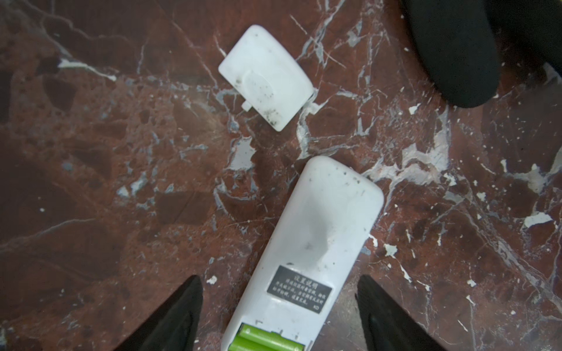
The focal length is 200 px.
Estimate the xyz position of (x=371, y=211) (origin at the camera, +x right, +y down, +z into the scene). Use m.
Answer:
(0.055, 0.021, 0.119)

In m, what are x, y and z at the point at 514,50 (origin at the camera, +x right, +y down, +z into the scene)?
(0.167, -0.083, 0.141)

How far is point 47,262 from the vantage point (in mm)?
113

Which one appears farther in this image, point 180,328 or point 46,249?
point 46,249

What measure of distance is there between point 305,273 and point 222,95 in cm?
11.0

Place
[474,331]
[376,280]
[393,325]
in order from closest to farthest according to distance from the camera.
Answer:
1. [393,325]
2. [376,280]
3. [474,331]

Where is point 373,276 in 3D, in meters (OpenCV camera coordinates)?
(0.069, 0.070, 0.145)

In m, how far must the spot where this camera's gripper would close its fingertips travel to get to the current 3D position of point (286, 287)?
0.026

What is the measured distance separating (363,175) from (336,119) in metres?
0.040

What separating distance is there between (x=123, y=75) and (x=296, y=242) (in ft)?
0.425

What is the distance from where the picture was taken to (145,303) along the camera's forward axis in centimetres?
12.4

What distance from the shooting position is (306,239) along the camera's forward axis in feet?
0.377

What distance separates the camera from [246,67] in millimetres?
111

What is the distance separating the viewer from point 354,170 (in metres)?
0.134

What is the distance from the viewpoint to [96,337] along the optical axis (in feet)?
0.399

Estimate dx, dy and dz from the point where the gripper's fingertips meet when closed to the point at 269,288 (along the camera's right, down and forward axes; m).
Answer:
(-0.005, 0.011, 0.021)

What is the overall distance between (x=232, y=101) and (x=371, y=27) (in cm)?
9.7

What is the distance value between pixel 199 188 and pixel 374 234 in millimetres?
124

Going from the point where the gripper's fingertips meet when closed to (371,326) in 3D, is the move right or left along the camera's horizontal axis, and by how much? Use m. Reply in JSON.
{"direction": "right", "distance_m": 0.038}

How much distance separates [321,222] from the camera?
115 millimetres

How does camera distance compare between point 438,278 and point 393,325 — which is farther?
point 438,278

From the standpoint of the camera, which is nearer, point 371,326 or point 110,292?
point 371,326

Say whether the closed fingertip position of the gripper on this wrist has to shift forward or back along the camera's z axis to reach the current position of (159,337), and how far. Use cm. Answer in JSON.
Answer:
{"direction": "back", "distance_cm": 3.0}

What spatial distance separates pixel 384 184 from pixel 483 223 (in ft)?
0.304

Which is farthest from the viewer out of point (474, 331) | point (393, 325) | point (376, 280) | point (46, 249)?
point (474, 331)

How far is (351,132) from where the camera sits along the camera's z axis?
0.130 meters

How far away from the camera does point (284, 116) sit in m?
0.118
